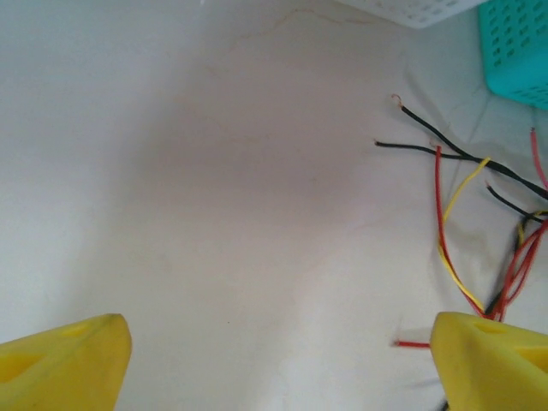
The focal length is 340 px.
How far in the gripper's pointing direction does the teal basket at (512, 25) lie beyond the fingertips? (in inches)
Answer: roughly 9.8 in
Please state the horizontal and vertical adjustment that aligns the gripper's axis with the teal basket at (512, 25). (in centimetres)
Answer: right by 19.5 cm / up by 8.7 cm
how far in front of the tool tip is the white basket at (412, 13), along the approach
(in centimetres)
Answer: roughly 22.2 cm
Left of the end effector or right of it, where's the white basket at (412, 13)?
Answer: right
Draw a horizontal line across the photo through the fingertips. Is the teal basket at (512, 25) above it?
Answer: yes
